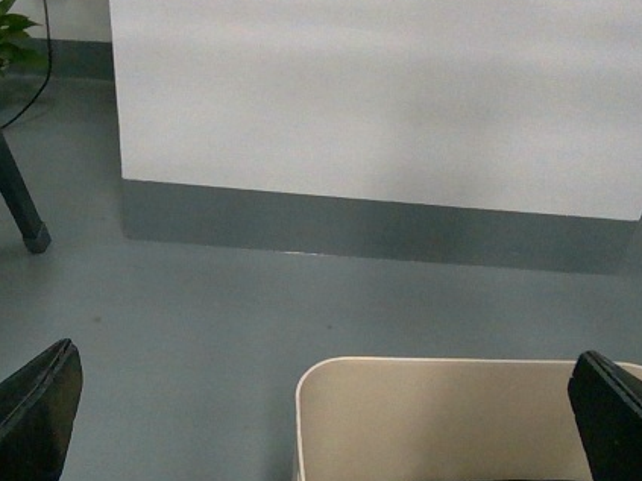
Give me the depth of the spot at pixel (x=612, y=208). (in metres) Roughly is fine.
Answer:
1.11 m
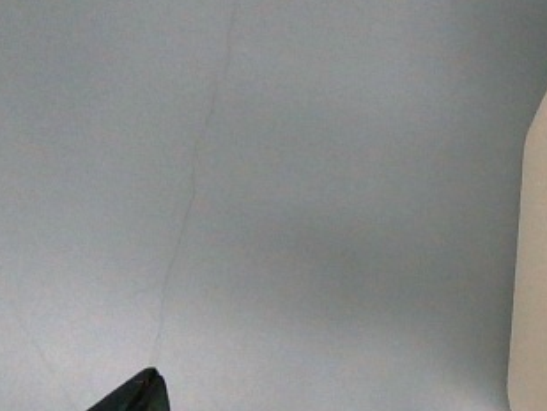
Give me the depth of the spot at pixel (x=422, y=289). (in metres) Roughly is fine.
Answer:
0.40 m
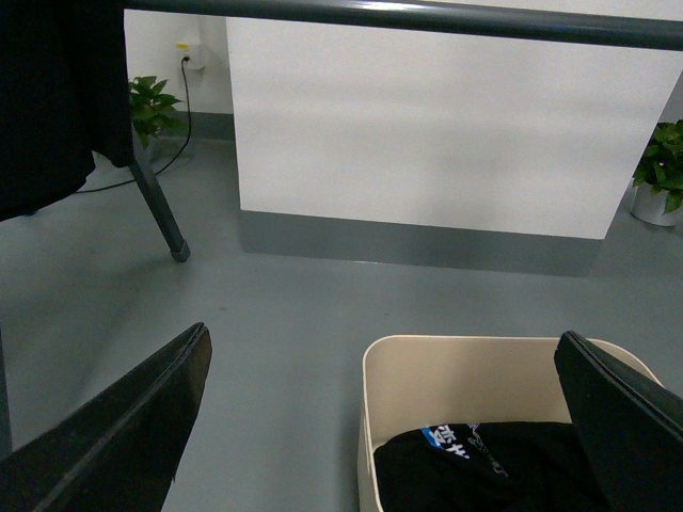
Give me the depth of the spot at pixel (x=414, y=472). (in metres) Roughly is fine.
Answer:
0.58 m
